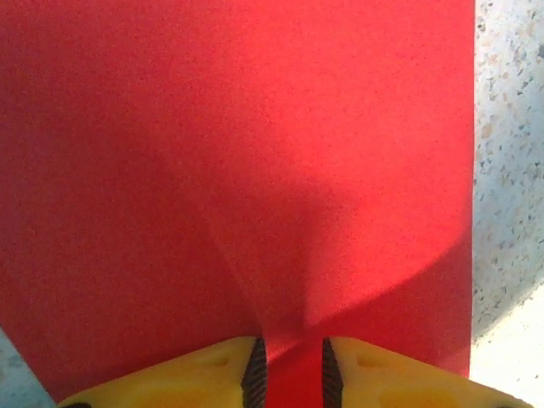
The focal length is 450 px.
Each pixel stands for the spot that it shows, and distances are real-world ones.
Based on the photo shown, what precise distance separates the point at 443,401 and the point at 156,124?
60 millimetres

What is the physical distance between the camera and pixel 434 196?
0.364 feet

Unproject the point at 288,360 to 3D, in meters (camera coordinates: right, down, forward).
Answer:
(0.004, 0.035, 0.100)

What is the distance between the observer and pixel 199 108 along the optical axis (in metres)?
0.071

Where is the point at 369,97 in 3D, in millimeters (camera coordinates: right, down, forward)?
(20, -21, 89)

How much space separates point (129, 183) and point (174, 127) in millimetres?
11

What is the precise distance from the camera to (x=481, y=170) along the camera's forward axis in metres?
0.118

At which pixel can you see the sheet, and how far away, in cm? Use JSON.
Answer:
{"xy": [207, 126], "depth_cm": 7.2}

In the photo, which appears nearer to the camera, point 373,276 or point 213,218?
point 213,218

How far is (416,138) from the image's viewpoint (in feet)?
0.329

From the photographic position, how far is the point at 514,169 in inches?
4.98

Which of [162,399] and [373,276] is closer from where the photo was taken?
[162,399]

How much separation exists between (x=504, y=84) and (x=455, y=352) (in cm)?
8.5

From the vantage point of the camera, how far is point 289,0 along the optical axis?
0.073 meters

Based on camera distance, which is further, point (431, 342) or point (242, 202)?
point (431, 342)

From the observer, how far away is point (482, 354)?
0.154 metres

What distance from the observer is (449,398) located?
65 millimetres

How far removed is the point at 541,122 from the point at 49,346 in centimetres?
13.5
